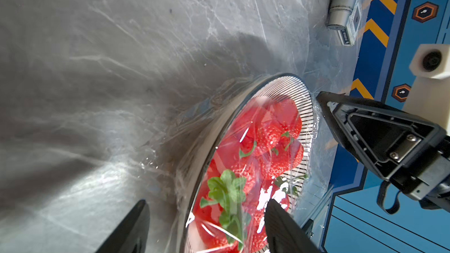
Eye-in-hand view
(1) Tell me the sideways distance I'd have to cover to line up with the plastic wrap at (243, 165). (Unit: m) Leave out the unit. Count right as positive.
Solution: 0.025
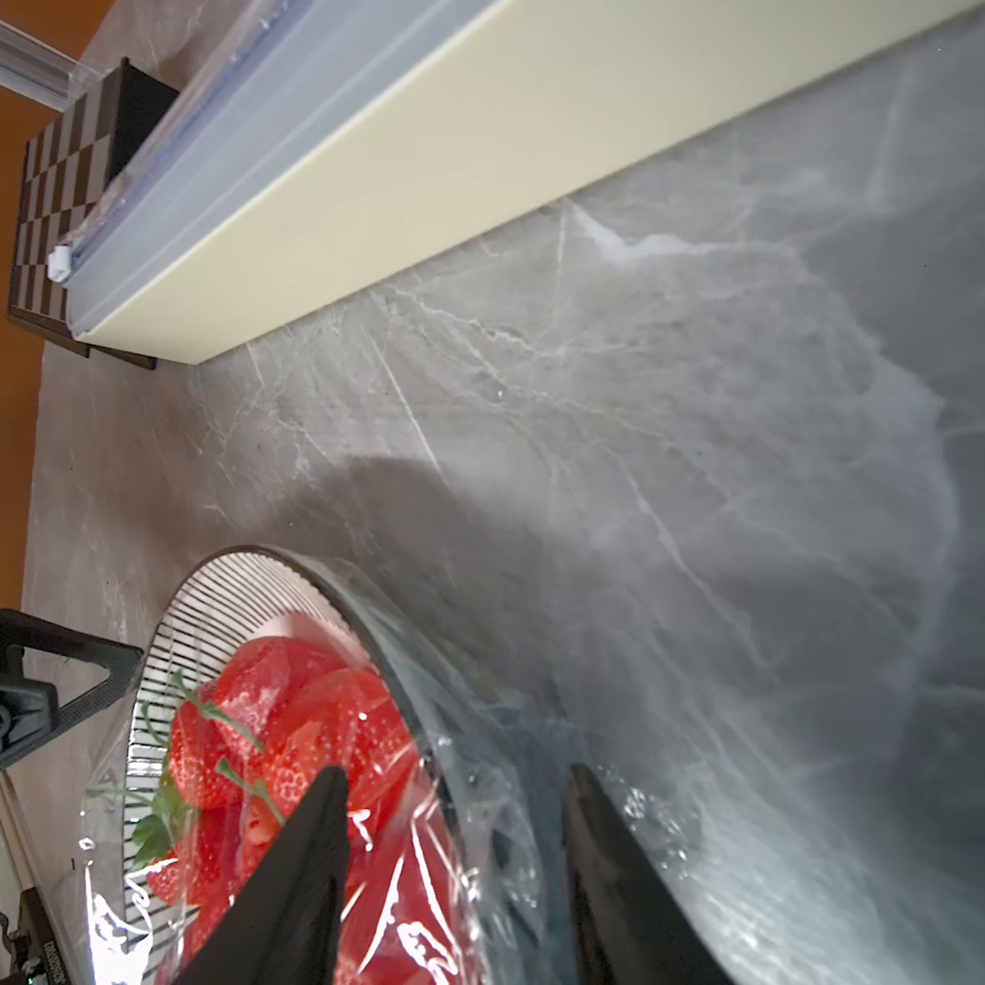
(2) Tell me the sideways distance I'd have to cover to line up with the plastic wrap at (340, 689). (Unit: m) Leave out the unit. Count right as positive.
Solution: -0.032
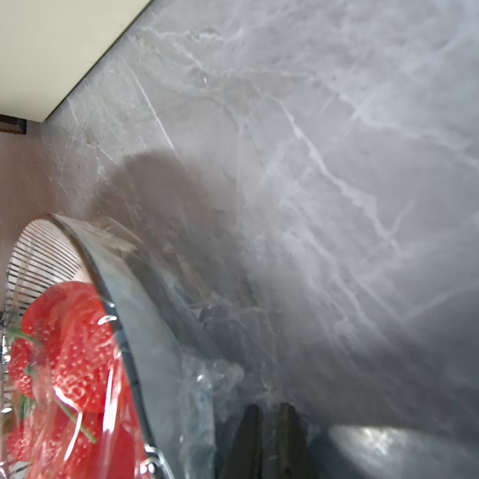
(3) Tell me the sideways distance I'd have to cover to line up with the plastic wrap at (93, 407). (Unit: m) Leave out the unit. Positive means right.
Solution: -0.063
